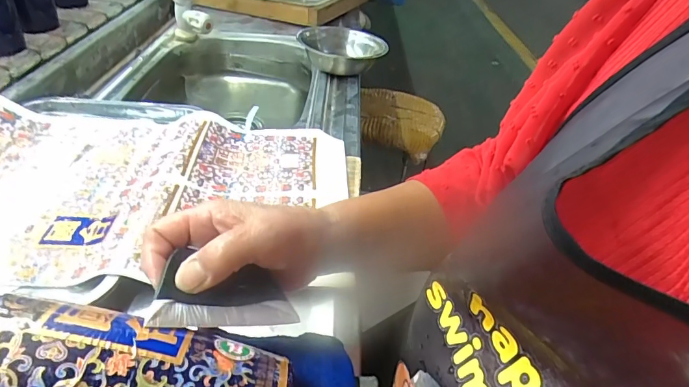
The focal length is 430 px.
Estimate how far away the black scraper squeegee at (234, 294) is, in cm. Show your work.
Edges: (144, 317), (299, 317)
Actual span ≈ 9.2 cm
Span in pixels = 299 - 144 = 155 px
Depth = focal length * actual span / span in pixels = 430 * 9.2 / 155 = 25.5 cm
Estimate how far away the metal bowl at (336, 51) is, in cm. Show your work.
Edges: (296, 40), (389, 49)
Actual span ≈ 17.5 cm
Span in pixels = sqrt((389 - 296)^2 + (49 - 40)^2) = 93 px
Depth = focal length * actual span / span in pixels = 430 * 17.5 / 93 = 80.9 cm
